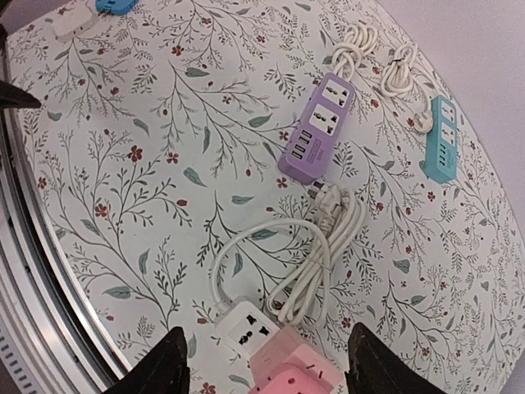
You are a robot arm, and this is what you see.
In a top-to-bottom list of what's in the photo, would the pink adapter cube at [287, 349] be placed after the blue block at [440, 167]?
(a) no
(b) yes
(b)

Keeping the purple power strip visible while masking the blue block at [440, 167], from which side of the image should a card slide in: right or left?
(a) right
(b) left
(a)

If the camera moved only as far as the pink adapter cube at [287, 349] is away, would it still fall short of the blue block at [440, 167]?
(a) yes
(b) no
(a)

Seen from the camera, does reaching the white plug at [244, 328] from its right put the hand between the blue block at [440, 167] and the white plug?
(a) no
(b) yes
(b)

If the gripper moved left, as seen from its wrist camera, would that carry it toward the purple power strip?
(a) no
(b) yes
(a)

Which is safer from a crop that removes the top part of the photo, the blue block at [440, 167] or the white plug?
(a) the blue block
(b) the white plug
(b)

